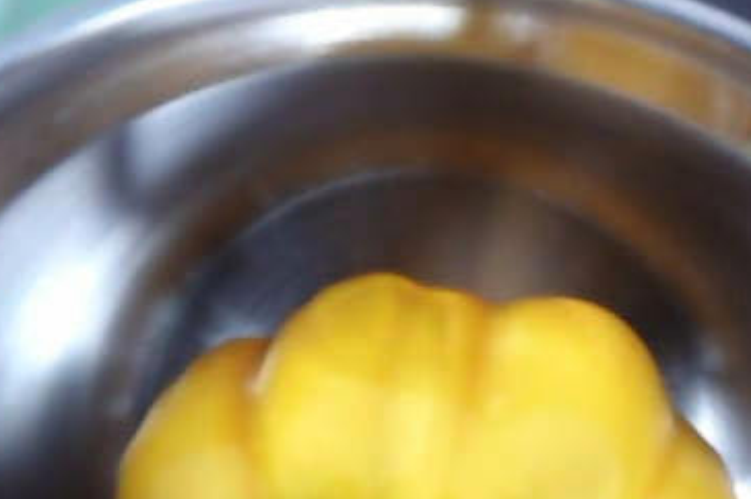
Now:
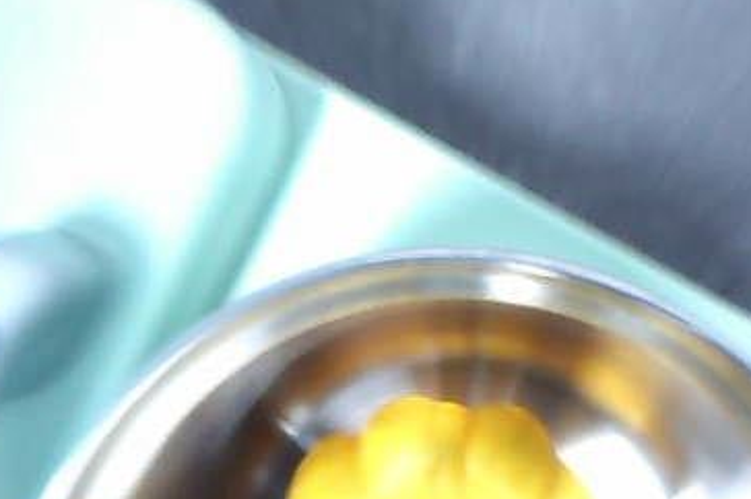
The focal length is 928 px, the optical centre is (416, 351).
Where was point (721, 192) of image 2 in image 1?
out of view
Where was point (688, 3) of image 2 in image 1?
out of view
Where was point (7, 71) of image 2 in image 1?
out of view
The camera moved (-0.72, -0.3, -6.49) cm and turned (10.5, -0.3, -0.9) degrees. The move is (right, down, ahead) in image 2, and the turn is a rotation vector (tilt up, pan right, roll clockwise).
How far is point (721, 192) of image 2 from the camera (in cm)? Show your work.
Match in image 1: out of view, so can't triangulate
Depth ~ 27.9 cm
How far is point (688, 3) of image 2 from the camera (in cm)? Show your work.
Match in image 1: out of view, so can't triangulate
Depth ~ 27.5 cm
